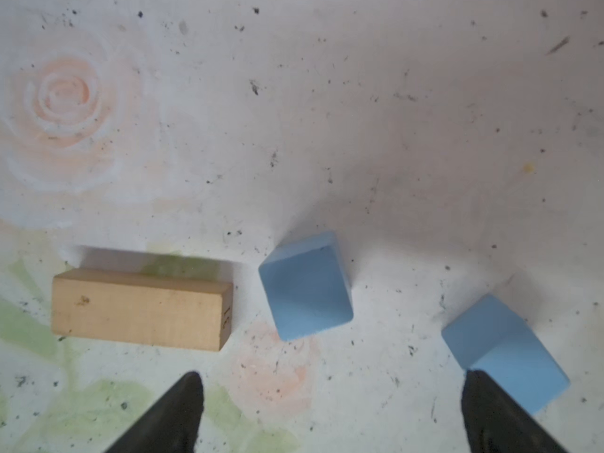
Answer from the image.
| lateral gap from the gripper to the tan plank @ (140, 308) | Left by 8.2 centimeters. |
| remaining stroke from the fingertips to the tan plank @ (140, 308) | 4.3 centimeters. |
